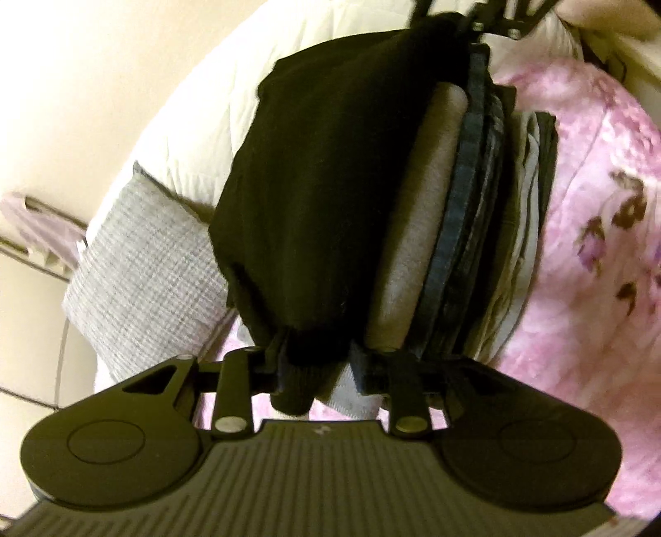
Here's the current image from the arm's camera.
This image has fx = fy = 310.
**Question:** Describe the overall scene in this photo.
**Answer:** A pile of folded fabric items in dark and neutral tones rests on a bed with a pink floral cover. A grey cushion and white quilted bedding lie beside it, near a pale wall. Part of a black gripper fills the bottom of the view.

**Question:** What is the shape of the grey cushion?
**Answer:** Roughly square

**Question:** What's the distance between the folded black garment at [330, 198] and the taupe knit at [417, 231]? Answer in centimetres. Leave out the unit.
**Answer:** 5.1

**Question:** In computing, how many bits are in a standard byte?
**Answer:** Eight bits

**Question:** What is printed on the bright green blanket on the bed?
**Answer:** The blanket is pink rather than green, and it has a floral print.

